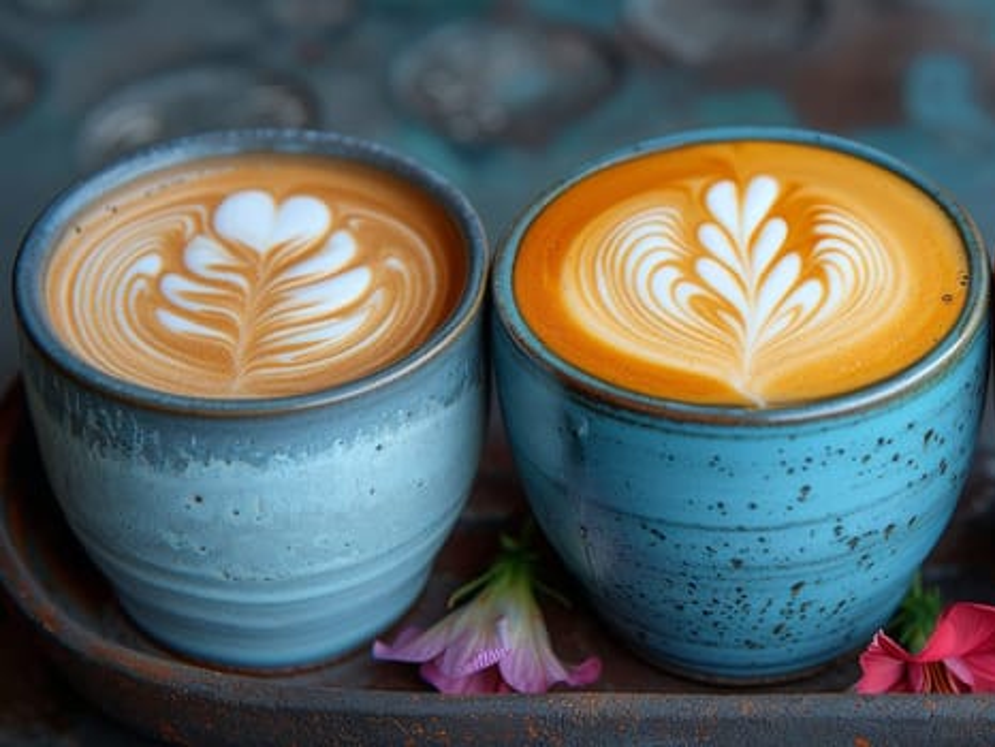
I need the width of the ceramic cup at (x=741, y=389). Report lengths in cm. Round it. Reply in plain English.

9 centimeters or so.

Is the light blue ceramic cup at (x=744, y=479)'s width bigger than 5 centimeters? True or false?

True.

How much length does the cup rim at (x=750, y=412) have? Report lengths in cm. Round it. Reply in plain English.

About 9 centimeters, I think.

please estimate depth for the light blue ceramic cup at (x=744, y=479)
Report lengths in cm. Round it. Reply in plain English.

About 50 centimeters.

